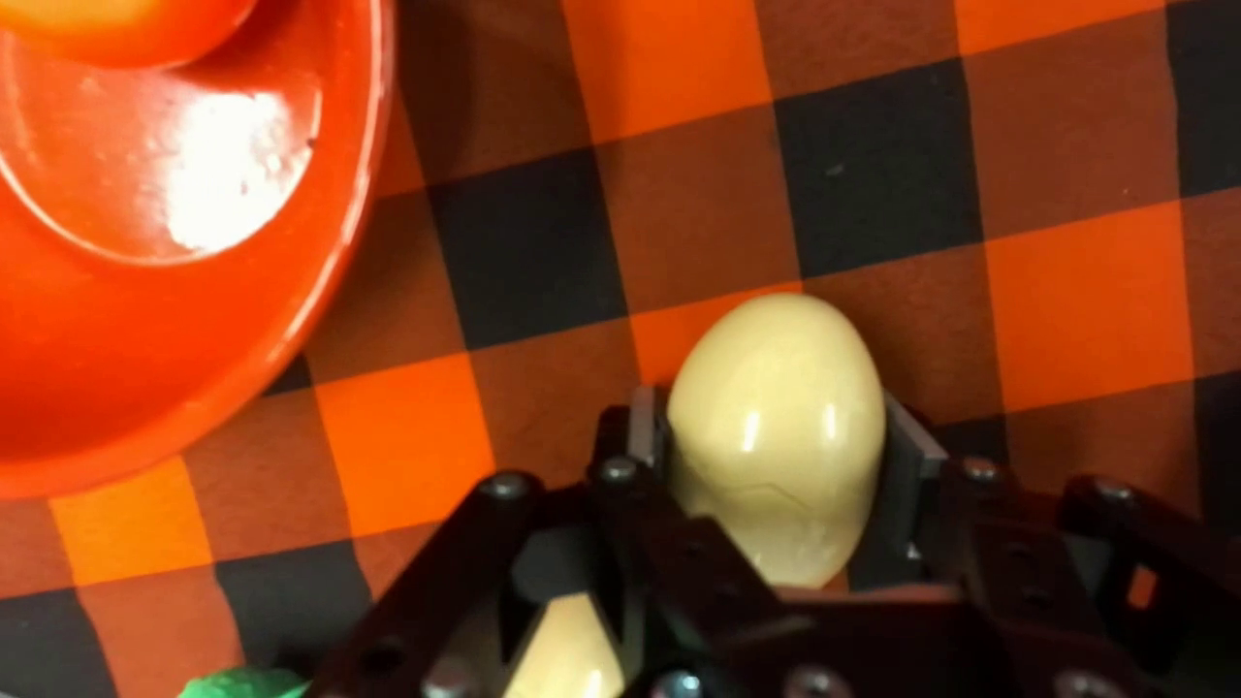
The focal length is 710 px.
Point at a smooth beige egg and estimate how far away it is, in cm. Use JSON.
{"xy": [778, 391], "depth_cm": 13.9}
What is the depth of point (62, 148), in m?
0.167
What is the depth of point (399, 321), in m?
0.170
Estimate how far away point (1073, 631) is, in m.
0.083
